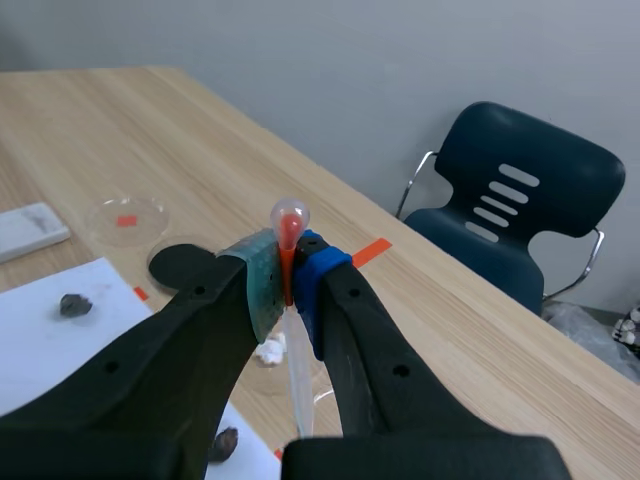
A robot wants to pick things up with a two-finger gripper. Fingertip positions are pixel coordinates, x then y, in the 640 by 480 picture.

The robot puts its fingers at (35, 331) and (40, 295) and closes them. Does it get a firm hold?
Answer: No

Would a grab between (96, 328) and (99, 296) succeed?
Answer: No

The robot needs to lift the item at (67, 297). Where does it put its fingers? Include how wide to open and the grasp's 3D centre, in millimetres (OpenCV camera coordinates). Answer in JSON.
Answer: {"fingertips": [[74, 326], [76, 291]], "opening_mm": 43, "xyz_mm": [-239, 68, 368]}

